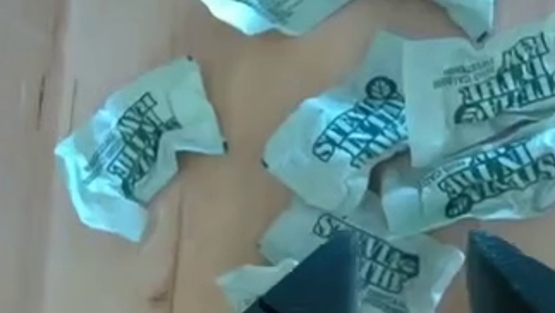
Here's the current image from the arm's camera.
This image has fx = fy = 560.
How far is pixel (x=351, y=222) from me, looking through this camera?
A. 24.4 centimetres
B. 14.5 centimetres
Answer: B
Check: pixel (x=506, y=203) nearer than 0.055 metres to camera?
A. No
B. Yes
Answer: A
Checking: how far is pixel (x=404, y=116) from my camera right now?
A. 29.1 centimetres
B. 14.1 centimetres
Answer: B
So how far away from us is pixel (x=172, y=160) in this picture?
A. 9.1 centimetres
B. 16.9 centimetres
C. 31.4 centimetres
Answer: B
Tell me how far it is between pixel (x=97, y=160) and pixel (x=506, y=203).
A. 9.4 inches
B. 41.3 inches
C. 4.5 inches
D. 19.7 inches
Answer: C
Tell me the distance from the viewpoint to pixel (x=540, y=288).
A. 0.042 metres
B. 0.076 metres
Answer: B
